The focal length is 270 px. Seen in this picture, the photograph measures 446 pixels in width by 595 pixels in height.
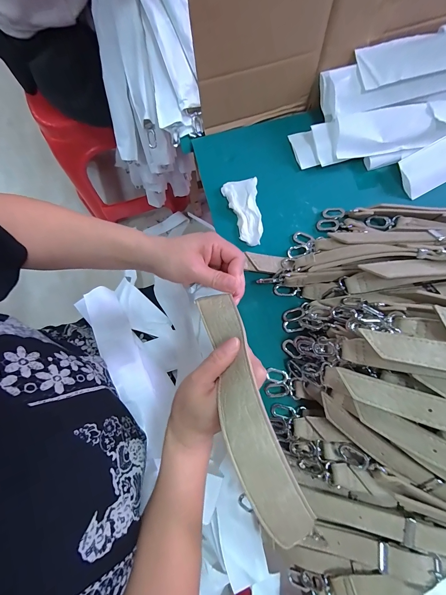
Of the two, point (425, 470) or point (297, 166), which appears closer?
point (425, 470)

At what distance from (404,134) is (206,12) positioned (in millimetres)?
296

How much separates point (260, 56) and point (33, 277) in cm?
113.4

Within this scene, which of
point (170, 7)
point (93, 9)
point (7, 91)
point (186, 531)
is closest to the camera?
point (186, 531)

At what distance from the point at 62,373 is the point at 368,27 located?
523mm

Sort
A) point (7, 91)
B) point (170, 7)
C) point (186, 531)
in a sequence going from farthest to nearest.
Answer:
point (7, 91)
point (170, 7)
point (186, 531)

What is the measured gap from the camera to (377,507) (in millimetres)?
280

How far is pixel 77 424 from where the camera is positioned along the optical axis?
8.57 inches

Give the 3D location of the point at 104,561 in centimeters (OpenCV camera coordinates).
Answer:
(-8.4, 18.7, 19.1)

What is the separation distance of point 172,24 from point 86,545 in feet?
1.988

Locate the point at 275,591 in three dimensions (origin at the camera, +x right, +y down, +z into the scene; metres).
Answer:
(0.069, 0.381, 0.349)

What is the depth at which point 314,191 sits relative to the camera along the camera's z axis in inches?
15.15

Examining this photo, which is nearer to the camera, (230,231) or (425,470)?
(425,470)

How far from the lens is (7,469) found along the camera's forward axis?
0.171m

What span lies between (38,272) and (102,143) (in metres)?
0.626

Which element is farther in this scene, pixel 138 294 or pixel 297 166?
pixel 138 294

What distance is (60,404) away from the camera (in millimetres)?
216

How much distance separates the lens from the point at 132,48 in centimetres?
42.5

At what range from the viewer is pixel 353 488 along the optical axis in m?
0.269

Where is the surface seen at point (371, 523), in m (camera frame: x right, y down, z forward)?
(0.152, 0.231, 0.275)

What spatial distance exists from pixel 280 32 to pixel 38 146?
5.005 ft

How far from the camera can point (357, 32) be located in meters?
0.338

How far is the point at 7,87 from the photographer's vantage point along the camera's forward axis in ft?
3.891
